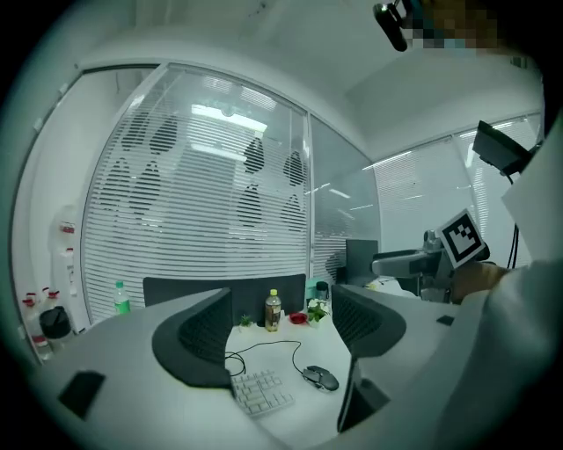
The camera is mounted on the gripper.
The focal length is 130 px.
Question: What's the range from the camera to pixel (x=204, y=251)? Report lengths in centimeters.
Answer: Approx. 55.3 cm

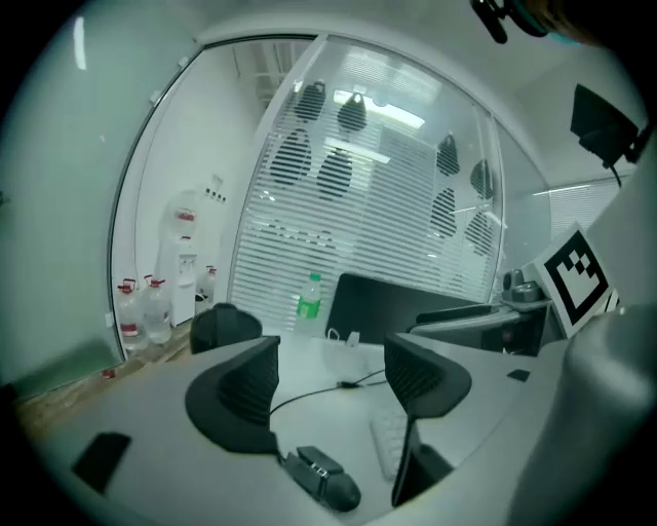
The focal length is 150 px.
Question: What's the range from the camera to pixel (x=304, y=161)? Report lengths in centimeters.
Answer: Approx. 51.6 cm

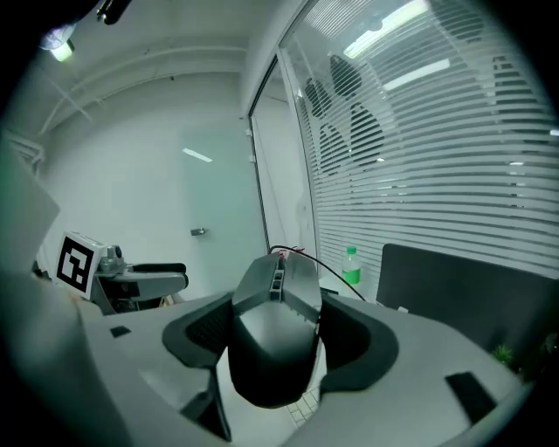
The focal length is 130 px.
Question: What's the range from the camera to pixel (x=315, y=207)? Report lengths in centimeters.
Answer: Approx. 65.6 cm

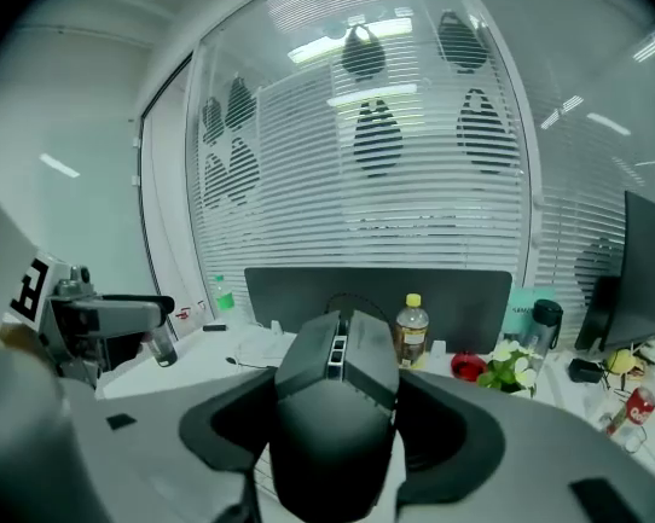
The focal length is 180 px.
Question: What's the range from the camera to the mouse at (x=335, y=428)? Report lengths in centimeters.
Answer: Approx. 6.7 cm

